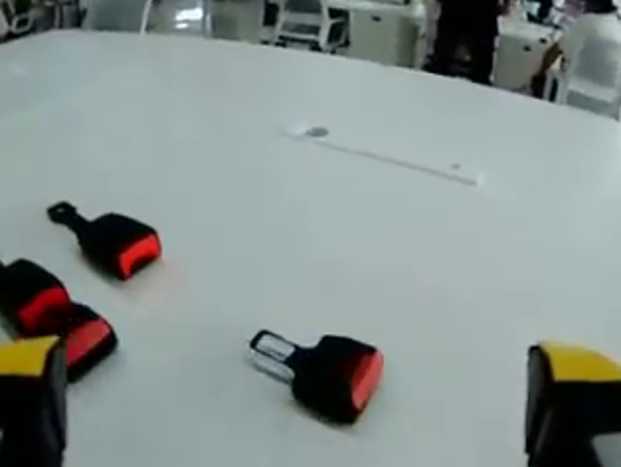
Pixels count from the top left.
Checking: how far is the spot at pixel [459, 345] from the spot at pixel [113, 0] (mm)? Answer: It's about 1919 millimetres.
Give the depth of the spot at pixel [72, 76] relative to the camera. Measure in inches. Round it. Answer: Depth: 35 inches.
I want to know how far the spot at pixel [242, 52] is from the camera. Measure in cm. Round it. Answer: Close to 115 centimetres.
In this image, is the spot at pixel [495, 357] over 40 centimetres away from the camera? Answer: no
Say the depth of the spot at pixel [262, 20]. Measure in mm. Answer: 4841 millimetres from the camera.
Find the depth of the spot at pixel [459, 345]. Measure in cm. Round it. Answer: Close to 31 centimetres.
